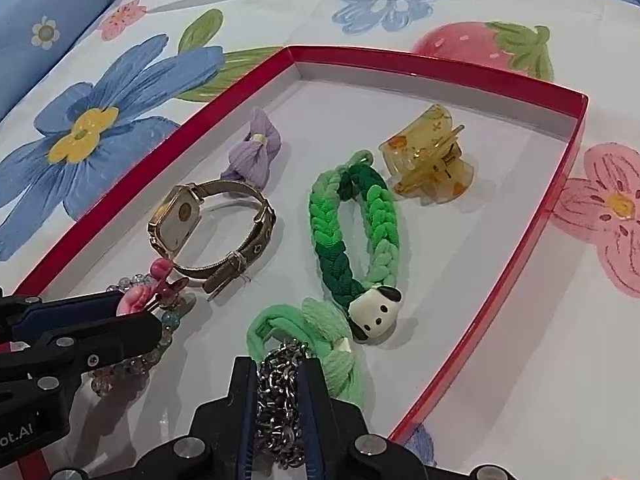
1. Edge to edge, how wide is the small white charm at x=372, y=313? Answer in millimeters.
21 millimeters
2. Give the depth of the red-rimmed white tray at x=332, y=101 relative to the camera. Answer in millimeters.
240 millimeters
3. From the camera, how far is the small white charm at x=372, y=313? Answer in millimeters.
134 millimeters
